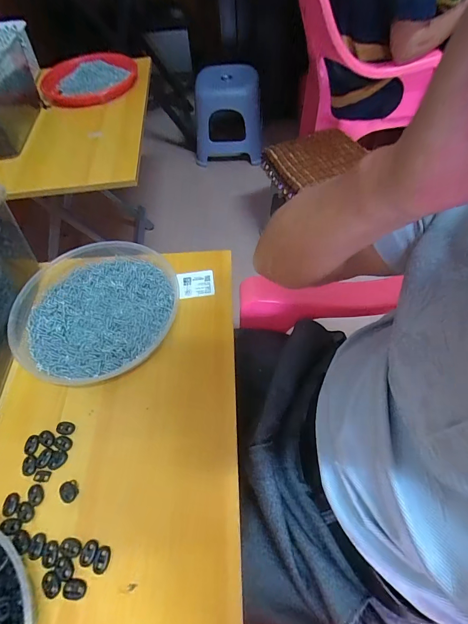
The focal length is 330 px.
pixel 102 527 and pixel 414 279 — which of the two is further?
pixel 102 527

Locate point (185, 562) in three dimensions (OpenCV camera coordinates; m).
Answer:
(-0.049, 0.256, 0.334)

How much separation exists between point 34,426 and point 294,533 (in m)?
0.329

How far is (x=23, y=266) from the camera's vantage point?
526 mm

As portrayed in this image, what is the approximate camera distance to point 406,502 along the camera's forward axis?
0.867ft

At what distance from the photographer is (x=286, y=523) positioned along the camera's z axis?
35.3cm

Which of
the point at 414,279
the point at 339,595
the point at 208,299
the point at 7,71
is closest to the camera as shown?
the point at 414,279

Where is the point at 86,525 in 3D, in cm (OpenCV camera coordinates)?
(-15.5, 22.4, 34.3)

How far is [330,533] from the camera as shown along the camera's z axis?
0.352 m

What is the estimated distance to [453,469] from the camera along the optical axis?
0.773 ft

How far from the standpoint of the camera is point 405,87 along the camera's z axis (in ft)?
3.243

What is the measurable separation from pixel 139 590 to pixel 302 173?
3.066 feet

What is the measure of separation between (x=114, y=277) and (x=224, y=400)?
25.2cm

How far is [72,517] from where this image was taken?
0.347 metres

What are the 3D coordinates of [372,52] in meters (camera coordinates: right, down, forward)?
(0.380, -0.715, 0.902)

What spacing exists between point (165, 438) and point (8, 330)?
0.857 ft

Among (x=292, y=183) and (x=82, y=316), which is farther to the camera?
(x=292, y=183)

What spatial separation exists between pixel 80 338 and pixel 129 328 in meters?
0.066

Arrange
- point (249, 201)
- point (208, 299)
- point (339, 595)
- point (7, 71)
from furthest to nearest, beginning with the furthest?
point (249, 201) > point (7, 71) > point (208, 299) > point (339, 595)

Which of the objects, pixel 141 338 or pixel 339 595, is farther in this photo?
pixel 141 338

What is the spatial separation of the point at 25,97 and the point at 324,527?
109.5cm

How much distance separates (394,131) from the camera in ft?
3.735

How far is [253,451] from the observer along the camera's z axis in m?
0.380
